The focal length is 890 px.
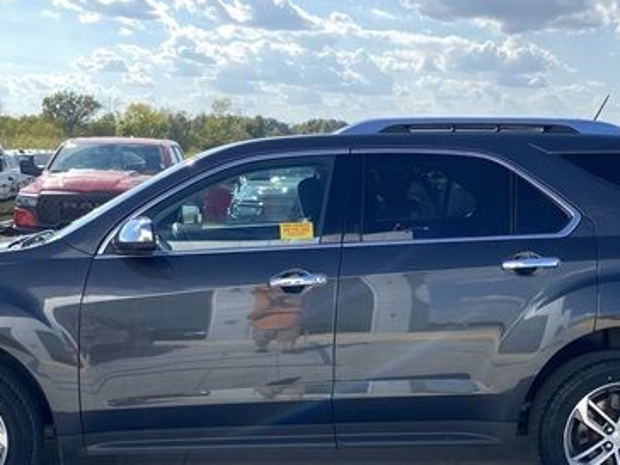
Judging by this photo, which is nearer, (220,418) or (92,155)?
(220,418)

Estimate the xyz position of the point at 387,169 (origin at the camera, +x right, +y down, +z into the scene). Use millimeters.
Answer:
(383, -309, 4430)

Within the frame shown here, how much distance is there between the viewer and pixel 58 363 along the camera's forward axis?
13.7 feet

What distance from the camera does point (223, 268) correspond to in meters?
4.22

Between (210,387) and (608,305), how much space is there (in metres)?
1.96

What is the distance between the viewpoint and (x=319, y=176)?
4.42m

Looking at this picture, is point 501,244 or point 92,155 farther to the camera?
point 92,155

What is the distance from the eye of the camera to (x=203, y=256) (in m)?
4.26

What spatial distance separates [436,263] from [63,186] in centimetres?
788

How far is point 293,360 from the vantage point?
13.8 ft

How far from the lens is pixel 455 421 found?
14.2ft

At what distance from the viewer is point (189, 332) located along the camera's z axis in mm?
4177

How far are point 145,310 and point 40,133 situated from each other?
61.0m

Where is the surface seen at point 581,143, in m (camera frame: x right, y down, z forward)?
(1.37, -0.45, 4.55)

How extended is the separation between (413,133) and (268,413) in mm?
1575

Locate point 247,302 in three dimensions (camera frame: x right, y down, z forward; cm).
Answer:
(-29, 33, 418)

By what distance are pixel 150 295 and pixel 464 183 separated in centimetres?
164

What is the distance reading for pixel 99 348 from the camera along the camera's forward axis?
418 cm

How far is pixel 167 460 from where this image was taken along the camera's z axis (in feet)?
16.5

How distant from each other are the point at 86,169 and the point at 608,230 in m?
9.06
